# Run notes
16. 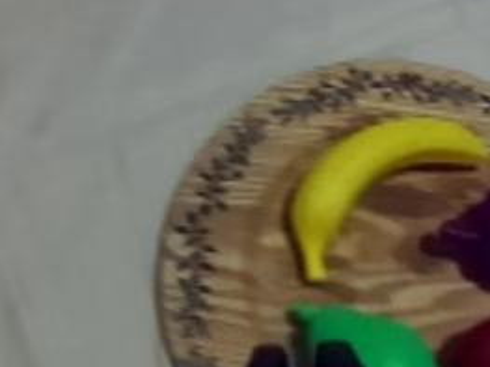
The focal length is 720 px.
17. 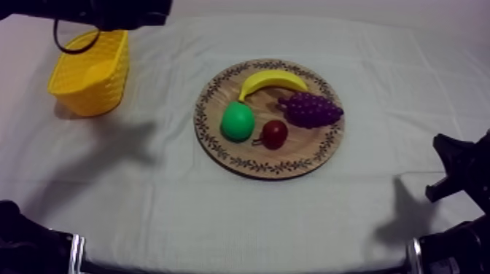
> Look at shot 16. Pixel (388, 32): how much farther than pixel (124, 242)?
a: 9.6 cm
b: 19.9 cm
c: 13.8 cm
a
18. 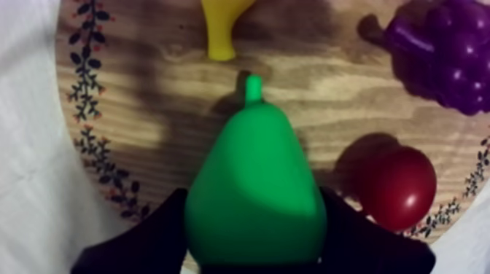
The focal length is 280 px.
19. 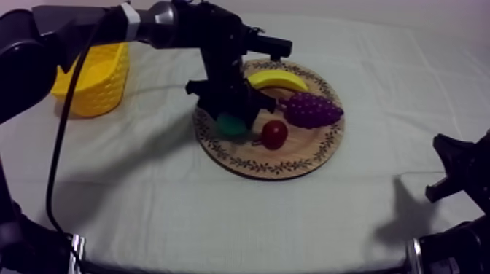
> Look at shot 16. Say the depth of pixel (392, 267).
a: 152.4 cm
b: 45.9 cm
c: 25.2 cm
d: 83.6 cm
b
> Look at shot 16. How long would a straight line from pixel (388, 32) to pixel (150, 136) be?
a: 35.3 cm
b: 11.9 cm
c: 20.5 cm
c
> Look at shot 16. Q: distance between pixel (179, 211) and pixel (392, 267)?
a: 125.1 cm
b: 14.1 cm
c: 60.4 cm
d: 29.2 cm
b
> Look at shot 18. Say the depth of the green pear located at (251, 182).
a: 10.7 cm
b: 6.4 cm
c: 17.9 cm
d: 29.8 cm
a
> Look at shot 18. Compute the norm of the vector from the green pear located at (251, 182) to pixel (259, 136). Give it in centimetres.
2.2 cm
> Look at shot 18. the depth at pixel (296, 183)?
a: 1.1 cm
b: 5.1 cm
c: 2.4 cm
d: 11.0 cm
d
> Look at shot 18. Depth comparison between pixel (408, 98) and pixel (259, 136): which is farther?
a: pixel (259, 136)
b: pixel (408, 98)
b
